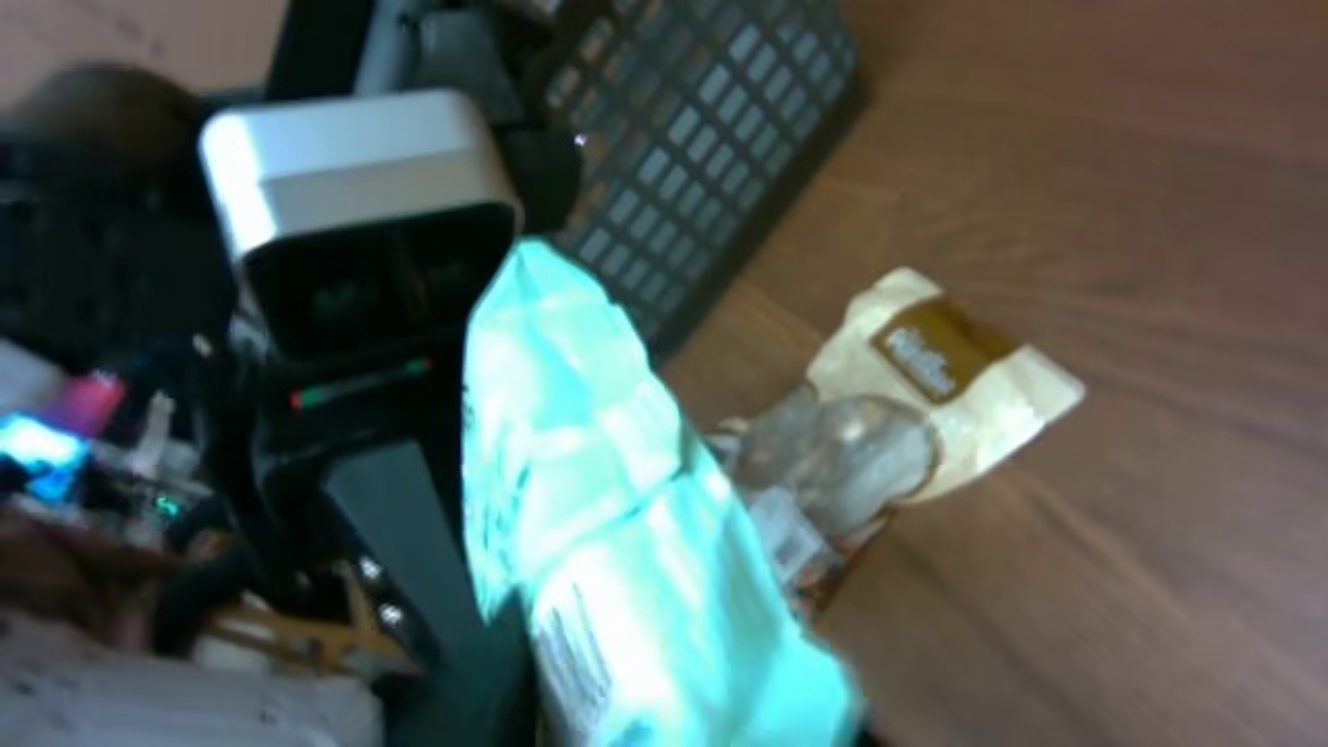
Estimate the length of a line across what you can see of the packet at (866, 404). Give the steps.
True size ≈ 11.7 cm
Endpoints: (822, 348), (938, 494)
Size in pixels = √((938 − 822)² + (494 − 348)²) = 186 px
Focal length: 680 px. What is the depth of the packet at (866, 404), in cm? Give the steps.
Distance = focal length × true size ÷ size in pixels = 680 × 11.7 ÷ 186 = 42.8 cm
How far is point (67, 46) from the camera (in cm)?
61.0
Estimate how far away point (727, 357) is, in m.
0.568
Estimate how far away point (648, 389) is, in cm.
8.2
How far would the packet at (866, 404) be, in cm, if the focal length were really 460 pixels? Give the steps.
Distance = focal length × true size ÷ size in pixels = 460 × 11.7 ÷ 186 = 28.9 cm
